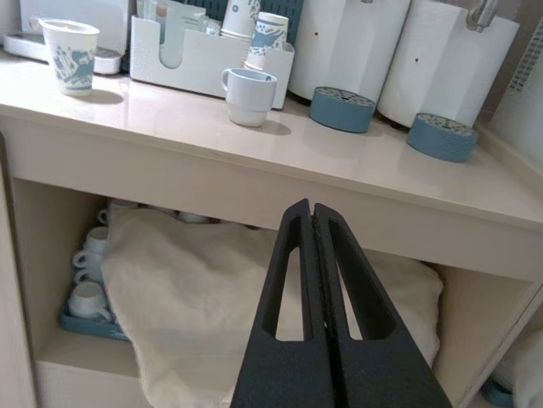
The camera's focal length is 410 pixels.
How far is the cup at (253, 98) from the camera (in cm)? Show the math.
Physical size ≈ 7.3 cm
Endpoints: (226, 94), (273, 101)
Size in pixels = √((273 - 226)² + (101 - 94)²) = 48 px
Depth = focal length · physical size / size in pixels = 410 · 7.3 / 48 = 62.4 cm
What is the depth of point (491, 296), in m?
0.745
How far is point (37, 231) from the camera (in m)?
0.684
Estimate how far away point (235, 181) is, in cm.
56.9
